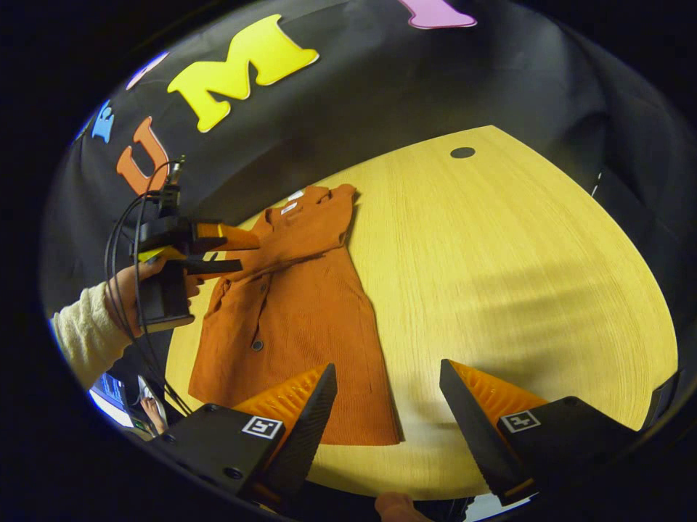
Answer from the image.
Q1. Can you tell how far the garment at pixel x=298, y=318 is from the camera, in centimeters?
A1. 33 centimeters.

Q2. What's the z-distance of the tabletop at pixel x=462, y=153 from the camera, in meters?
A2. 0.40 meters.

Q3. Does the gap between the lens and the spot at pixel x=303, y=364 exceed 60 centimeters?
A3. No.

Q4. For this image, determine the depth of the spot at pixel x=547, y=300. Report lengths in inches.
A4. 6 inches.

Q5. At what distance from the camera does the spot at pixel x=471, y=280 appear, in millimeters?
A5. 231 millimeters.

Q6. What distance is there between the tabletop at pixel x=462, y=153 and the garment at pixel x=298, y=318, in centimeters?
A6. 48 centimeters.

